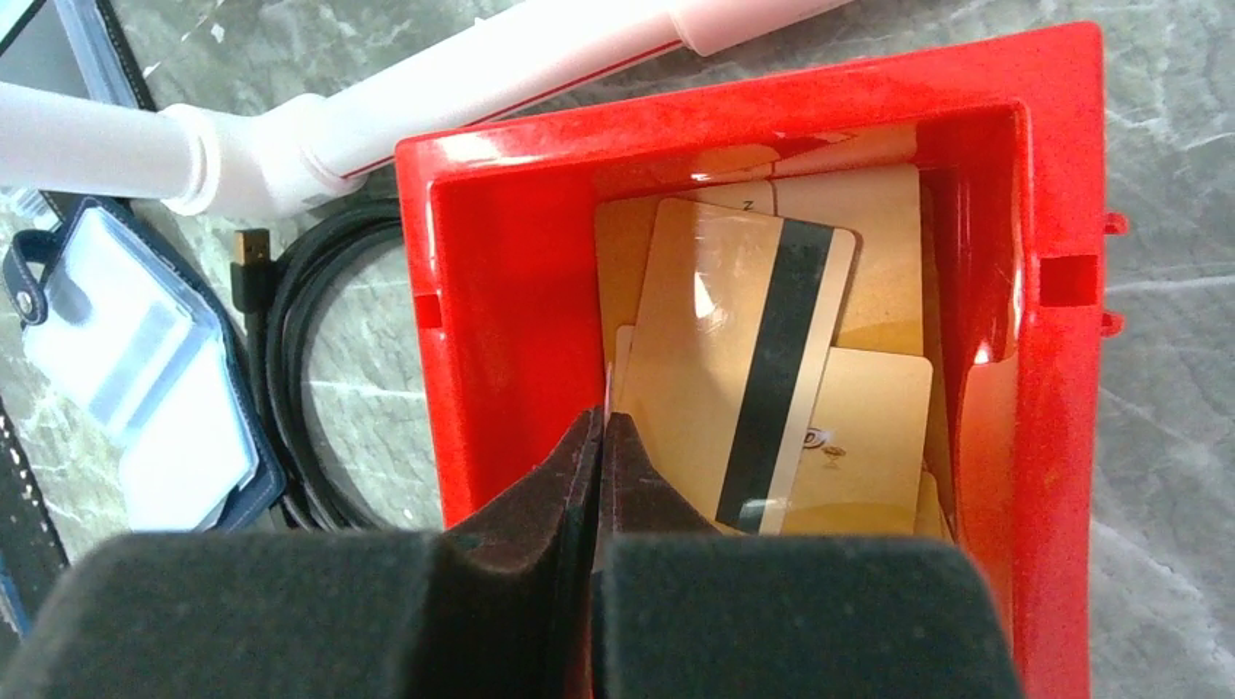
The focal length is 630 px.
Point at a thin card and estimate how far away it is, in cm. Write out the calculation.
Pixel: (747, 270)
Opposite edges: (633, 340), (817, 386)
Span in pixels = √((817 - 633)² + (386 - 340)²) = 190 px
Physical span ≈ 5.2 cm
Depth = focal length × physical span / span in pixels = 630 × 5.2 / 190 = 17.2 cm
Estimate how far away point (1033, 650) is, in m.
0.098
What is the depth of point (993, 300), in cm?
11.0
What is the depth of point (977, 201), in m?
0.124
